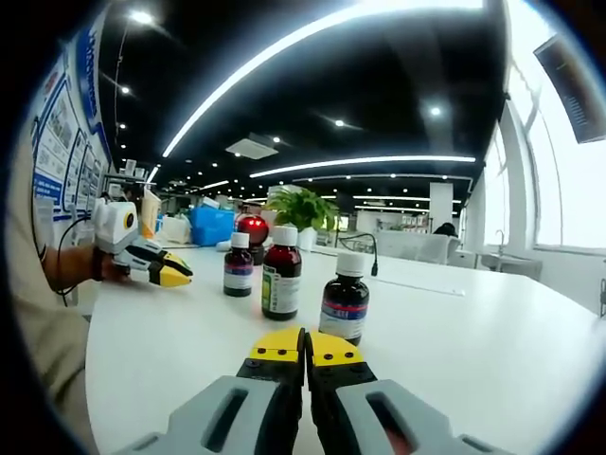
How far is the point at (460, 194) from where the picture was taken, in m? Return JSON.
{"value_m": 4.73}
Checking: how far is the green potted plant seen at (300, 209) from my camera right now, in m? Return JSON.
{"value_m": 0.96}
How far into the scene is the point at (342, 68), counting from the camera, in m? Return JSON.
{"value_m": 1.86}
By how much does the camera's distance to the point at (193, 196) exceed its distance to the point at (473, 147), in m? Return JSON.
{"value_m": 2.81}
What's the z-distance of the point at (205, 374) from the camera, in m? Return JSON.
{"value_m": 0.11}
So how far away from us is the point at (240, 274) in this picture, in m? Return JSON.
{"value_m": 0.28}
Estimate how far from the lens the point at (425, 245) is. Give it in m. Return JSON.
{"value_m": 1.01}
